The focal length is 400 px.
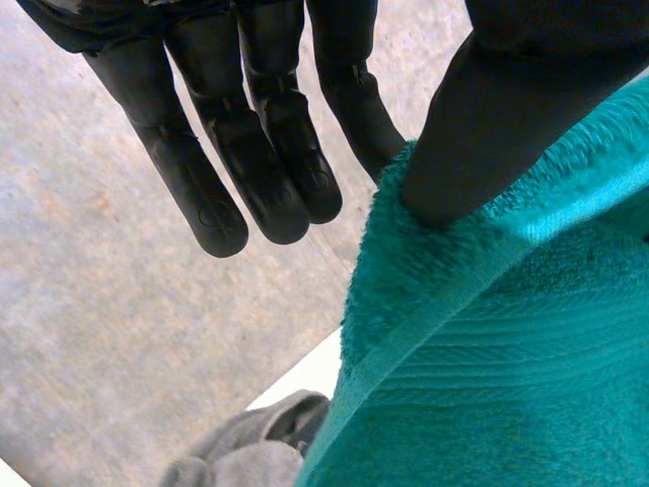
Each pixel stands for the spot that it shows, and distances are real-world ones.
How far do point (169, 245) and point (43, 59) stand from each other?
318mm

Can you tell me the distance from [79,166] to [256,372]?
430 millimetres

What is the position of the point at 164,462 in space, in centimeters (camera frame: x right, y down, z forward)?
(-26.1, 35.0, 64.1)

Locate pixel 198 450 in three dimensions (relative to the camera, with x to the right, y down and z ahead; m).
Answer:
(-0.146, 0.235, 0.455)

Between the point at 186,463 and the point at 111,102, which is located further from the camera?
the point at 111,102

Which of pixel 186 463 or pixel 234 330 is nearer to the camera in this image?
pixel 186 463

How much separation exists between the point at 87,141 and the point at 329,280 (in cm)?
44.6

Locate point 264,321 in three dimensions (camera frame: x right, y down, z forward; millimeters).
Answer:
(-106, 129, 691)

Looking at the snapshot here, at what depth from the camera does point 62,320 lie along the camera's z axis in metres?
0.59

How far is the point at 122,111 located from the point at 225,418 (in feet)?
1.72

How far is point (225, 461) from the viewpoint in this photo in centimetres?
38.4

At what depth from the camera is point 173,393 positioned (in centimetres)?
64.3

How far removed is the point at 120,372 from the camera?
61.5 centimetres

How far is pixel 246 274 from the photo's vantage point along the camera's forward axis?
679 millimetres

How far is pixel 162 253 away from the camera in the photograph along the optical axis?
632 mm

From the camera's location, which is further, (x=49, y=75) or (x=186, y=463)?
(x=49, y=75)

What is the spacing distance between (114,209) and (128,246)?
0.195 feet

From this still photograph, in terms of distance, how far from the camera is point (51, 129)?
1.886 feet

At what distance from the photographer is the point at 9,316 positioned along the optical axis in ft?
1.85

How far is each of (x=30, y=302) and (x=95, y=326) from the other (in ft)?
0.30

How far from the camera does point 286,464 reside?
341mm
